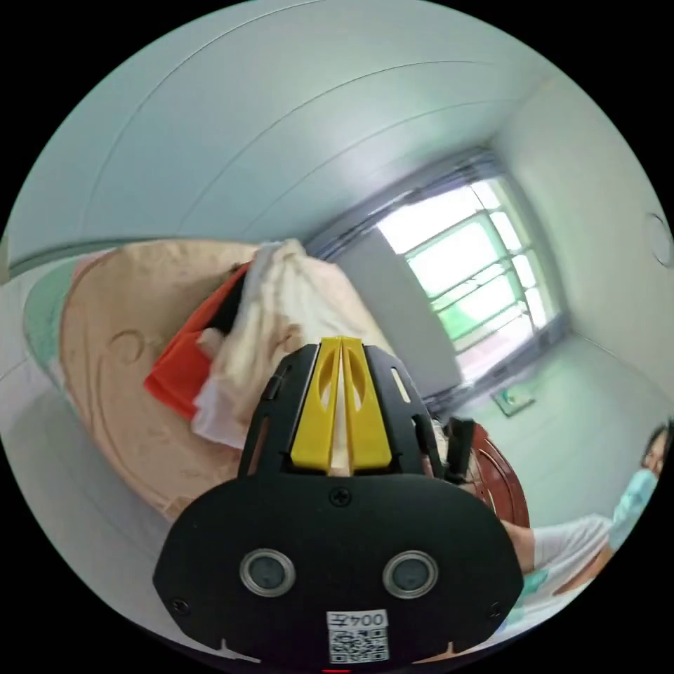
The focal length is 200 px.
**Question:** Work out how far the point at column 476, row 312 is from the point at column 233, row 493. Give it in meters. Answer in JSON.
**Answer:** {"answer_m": 3.62}

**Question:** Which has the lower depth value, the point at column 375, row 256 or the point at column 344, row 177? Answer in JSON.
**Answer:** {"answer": "point at column 344, row 177"}

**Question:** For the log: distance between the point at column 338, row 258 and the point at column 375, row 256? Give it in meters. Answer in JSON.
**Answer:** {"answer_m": 0.57}

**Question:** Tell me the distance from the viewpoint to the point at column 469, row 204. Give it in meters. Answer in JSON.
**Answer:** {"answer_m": 2.26}

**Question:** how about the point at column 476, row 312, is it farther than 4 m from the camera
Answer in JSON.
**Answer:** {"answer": false}

